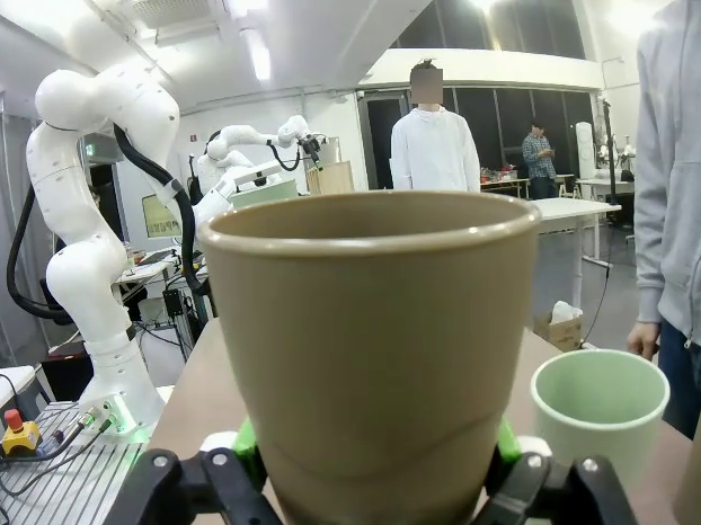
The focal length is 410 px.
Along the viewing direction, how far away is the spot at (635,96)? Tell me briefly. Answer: The range from the camera to the spot at (635,96) is 362.4cm.
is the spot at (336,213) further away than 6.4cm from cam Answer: yep
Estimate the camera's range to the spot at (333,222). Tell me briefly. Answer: The camera sees the spot at (333,222) at a depth of 11.9cm.
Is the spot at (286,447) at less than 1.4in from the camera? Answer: nope
